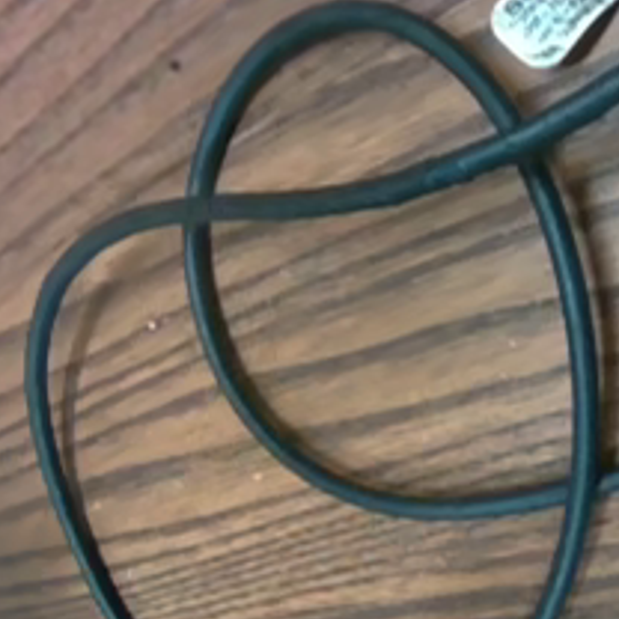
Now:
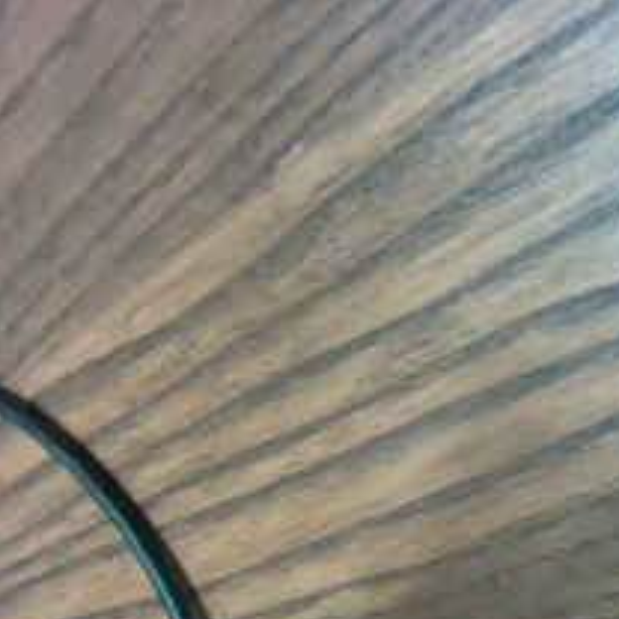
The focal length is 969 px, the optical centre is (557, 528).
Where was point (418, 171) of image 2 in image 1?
out of view
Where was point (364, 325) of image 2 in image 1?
out of view
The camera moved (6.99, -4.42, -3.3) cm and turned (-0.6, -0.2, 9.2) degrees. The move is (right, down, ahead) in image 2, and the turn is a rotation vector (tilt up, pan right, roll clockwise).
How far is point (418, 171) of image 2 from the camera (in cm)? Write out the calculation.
Match in image 1: out of view, so can't triangulate
Estimated depth ≈ 11.1 cm
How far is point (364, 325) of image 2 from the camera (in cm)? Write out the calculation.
Match in image 1: out of view, so can't triangulate
Estimated depth ≈ 12.0 cm
